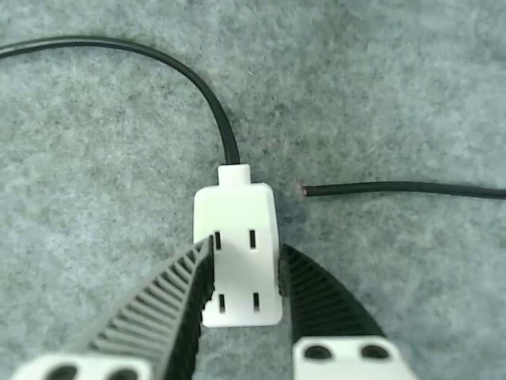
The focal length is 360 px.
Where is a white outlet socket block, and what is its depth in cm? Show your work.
Pixel: (234, 211)
Opposite edges: (232, 165), (240, 325)
Apparent span = sqrt((240 - 232)^2 + (325 - 165)^2) = 160 px
Physical span: about 5.5 cm
Distance from the camera = focal length * physical span / apparent span = 360 * 5.5 / 160 = 12.4 cm
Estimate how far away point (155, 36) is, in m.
0.133
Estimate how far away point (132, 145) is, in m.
0.134
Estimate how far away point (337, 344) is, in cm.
7.7
